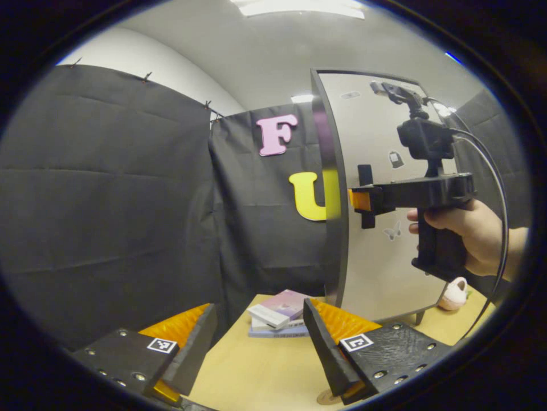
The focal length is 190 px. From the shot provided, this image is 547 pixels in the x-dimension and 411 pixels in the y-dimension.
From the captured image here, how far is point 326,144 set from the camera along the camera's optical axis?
519mm

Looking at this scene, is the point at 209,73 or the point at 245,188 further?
the point at 209,73

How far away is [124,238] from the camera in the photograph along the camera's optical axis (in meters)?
0.585

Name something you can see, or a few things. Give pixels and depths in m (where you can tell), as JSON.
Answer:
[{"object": "cabinet", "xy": [391, 251], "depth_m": 0.395}, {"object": "handle", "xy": [365, 171], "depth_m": 0.370}, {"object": "wooden table", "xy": [255, 371]}]

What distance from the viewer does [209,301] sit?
3.295ft

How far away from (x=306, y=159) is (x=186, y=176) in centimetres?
77.2

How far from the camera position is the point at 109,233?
51.4 cm

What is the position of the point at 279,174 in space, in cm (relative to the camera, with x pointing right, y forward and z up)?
(4.1, 117.1, 22.5)

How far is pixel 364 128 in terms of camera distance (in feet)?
1.296

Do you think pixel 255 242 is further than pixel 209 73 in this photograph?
No

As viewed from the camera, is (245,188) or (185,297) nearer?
(185,297)

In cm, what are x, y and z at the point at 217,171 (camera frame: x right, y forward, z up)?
(-38.7, 120.4, 27.1)

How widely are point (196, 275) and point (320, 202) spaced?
36.11 inches

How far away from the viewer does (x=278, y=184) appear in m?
1.162

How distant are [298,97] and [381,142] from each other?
2998 millimetres

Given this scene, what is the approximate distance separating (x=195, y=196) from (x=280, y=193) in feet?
1.767

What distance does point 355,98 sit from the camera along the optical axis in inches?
15.51

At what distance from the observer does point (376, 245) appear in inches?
15.89
